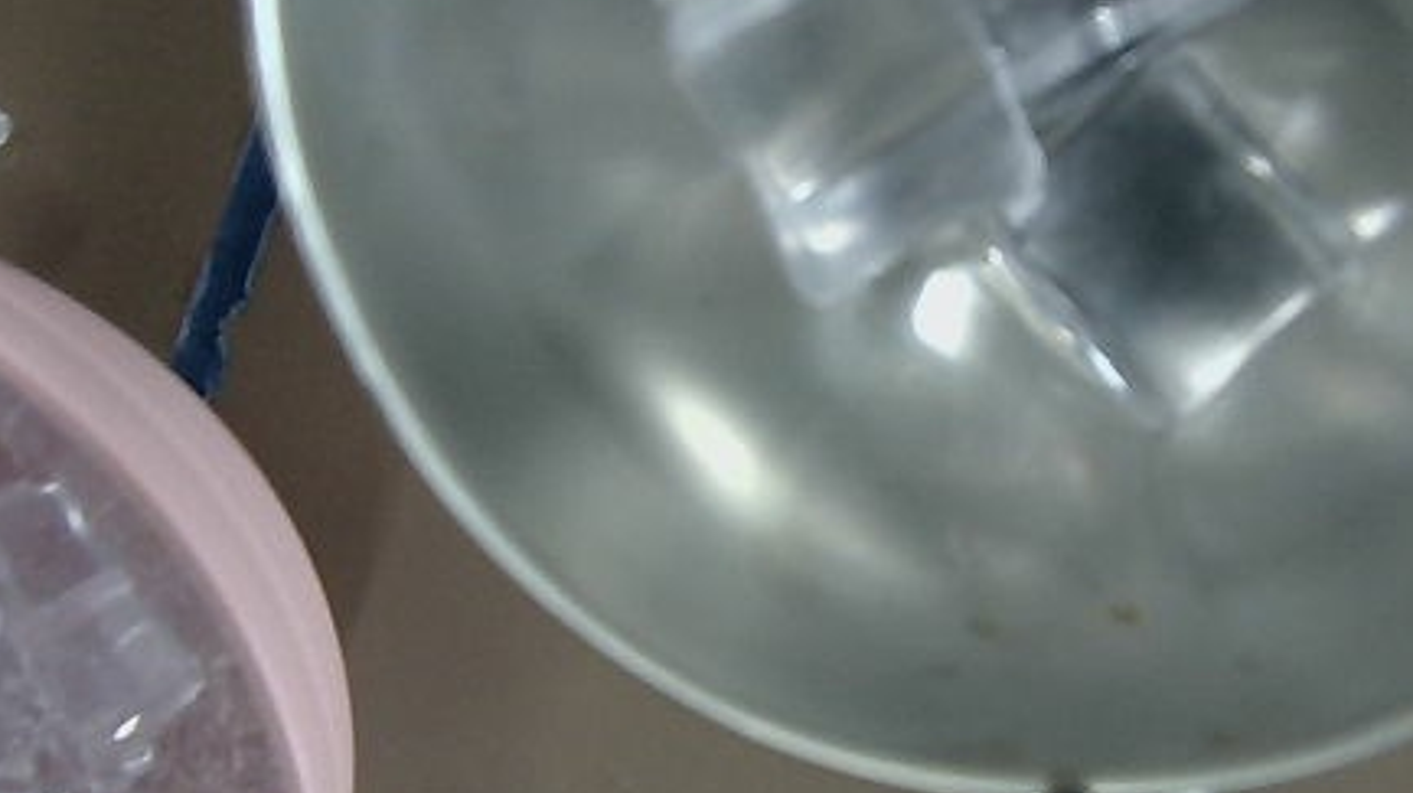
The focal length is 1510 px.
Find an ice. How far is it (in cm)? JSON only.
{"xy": [830, 47], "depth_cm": 14.3}
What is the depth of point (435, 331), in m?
0.13
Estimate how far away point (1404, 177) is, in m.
0.16
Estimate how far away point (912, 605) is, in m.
0.13
